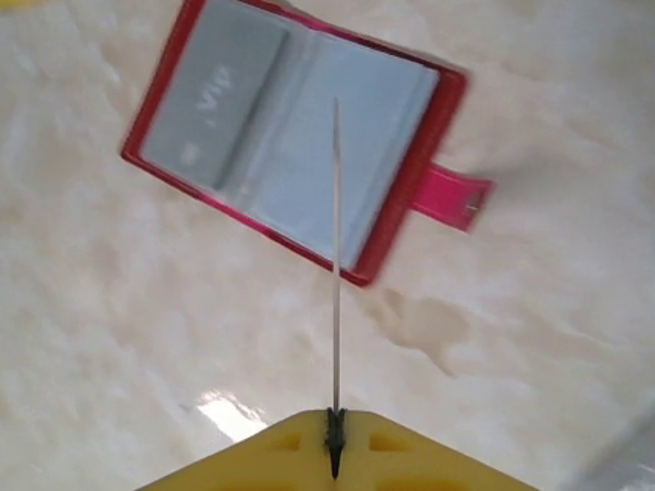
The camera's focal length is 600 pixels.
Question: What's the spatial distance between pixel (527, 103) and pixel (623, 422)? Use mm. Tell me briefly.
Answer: About 132 mm, straight-line.

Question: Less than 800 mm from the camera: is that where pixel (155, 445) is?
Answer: Yes.

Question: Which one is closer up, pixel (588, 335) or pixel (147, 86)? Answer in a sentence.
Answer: Pixel (588, 335) is the nearer one.

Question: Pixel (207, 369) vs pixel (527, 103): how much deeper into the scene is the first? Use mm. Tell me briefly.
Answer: Looks like 51 mm.

